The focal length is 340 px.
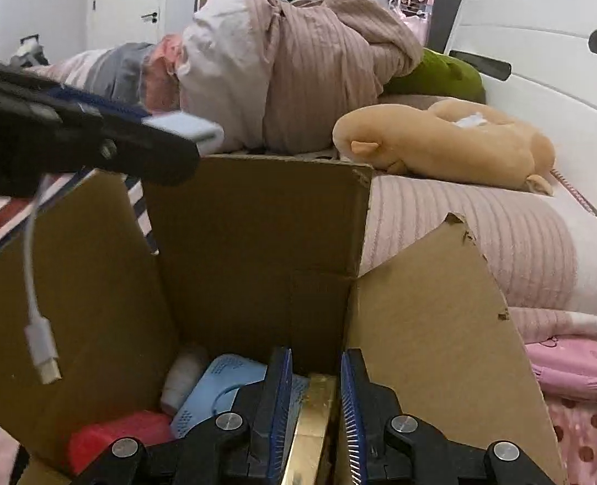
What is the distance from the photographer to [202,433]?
0.066 metres

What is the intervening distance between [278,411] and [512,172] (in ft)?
1.431

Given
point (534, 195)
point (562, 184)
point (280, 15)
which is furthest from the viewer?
point (280, 15)

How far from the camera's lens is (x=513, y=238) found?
0.882 ft

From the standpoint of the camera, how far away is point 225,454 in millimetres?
63

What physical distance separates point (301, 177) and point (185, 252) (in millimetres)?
90

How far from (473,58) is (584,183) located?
700mm

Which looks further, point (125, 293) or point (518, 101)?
point (518, 101)

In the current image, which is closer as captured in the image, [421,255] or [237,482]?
[237,482]

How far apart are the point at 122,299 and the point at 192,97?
481mm

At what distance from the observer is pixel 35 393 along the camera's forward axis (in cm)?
10.8

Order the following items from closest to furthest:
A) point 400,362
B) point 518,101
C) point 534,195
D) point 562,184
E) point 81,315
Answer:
point 400,362, point 81,315, point 534,195, point 562,184, point 518,101

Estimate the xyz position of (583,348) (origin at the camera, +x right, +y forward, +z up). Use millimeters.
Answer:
(266, 222, -93)

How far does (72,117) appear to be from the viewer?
0.068 m

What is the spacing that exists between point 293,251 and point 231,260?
39 millimetres

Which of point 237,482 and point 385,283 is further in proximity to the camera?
point 385,283

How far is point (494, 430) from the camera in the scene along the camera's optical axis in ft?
0.240

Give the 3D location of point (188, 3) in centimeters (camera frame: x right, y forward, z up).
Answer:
(-98.6, 237.1, 216.1)

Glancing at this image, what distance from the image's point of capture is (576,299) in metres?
0.239

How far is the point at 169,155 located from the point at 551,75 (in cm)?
76.6

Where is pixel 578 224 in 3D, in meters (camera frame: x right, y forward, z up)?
(0.308, 0.282, 0.028)

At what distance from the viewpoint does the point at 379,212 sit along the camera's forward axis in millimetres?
322

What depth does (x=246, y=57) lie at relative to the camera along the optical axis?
1.654 ft
